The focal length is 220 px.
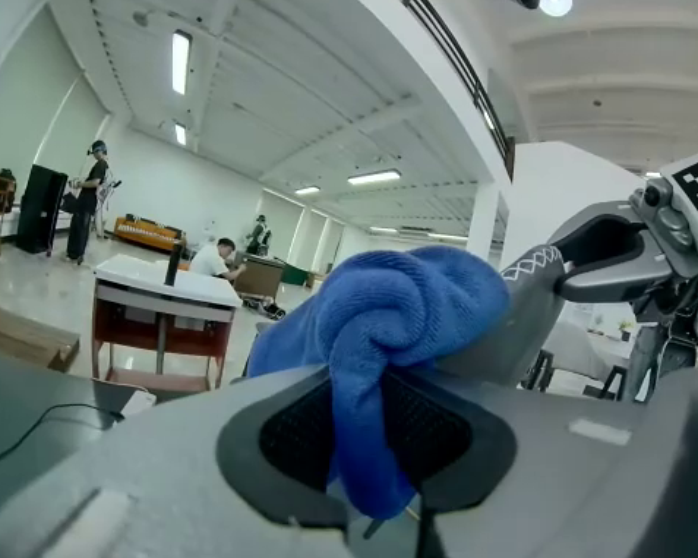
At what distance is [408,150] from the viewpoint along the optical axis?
2.760 m

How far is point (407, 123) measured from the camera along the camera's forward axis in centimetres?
220.7

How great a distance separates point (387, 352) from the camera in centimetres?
8.5

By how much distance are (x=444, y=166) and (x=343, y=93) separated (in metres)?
1.778

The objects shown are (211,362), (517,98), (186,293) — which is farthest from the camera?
(517,98)

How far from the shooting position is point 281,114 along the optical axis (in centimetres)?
268.9

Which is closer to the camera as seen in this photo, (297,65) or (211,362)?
(211,362)

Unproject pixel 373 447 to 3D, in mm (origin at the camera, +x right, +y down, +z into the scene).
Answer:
(10, 75, 87)

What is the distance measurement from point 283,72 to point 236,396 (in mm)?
2944

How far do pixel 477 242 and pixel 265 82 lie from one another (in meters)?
3.305

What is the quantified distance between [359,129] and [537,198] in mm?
2903

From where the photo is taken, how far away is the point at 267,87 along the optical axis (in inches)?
83.00

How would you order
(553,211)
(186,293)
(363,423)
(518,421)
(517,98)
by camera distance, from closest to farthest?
(518,421)
(363,423)
(186,293)
(553,211)
(517,98)

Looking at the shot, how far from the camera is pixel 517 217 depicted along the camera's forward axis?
2.891 metres

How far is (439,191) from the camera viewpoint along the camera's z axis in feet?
11.599

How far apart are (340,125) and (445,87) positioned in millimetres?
1635

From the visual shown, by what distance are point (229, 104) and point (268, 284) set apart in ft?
9.906

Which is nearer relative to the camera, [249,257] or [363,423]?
[363,423]

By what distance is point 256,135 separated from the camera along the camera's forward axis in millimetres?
3457

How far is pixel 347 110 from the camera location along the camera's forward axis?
227.6 centimetres

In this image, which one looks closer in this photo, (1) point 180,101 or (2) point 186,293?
(2) point 186,293

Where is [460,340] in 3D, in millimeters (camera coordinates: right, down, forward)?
(44, 25, 82)

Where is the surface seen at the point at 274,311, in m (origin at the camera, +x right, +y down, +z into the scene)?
(-1.086, 0.479, 3.166)
